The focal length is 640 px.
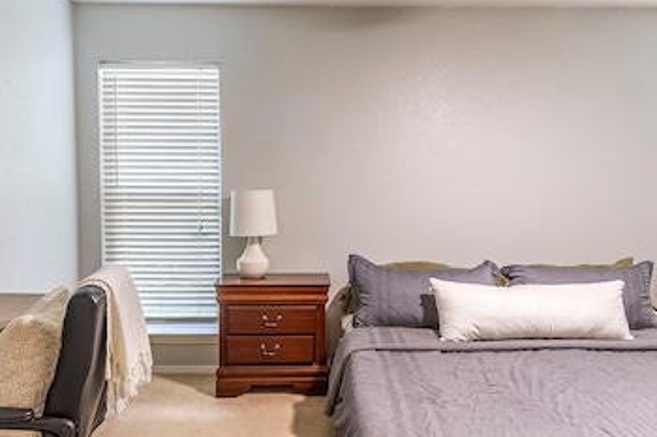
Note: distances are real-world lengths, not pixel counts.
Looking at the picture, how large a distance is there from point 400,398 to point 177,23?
9.88 ft

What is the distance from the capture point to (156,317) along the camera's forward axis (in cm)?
449

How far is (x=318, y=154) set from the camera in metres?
4.36

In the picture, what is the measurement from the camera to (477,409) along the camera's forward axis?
239cm

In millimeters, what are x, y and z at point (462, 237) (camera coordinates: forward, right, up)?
(4394, 923, -126)

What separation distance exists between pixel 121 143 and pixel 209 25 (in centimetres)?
101

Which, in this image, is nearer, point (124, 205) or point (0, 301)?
point (0, 301)

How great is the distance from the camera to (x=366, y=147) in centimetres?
436

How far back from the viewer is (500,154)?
437 centimetres

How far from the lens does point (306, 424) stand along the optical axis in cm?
351

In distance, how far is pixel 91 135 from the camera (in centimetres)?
438

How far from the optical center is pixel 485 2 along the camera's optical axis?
418cm

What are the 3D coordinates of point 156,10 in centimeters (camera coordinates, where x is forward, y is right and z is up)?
(431, -116, 141)

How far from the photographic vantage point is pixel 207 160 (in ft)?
14.6

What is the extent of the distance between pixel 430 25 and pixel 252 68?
4.07 ft

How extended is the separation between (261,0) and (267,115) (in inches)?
29.3

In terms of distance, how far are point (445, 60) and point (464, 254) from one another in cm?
132

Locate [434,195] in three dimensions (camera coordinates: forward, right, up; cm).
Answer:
(438, 73, 16)

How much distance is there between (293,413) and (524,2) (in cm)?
299

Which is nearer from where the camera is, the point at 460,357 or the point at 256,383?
the point at 460,357
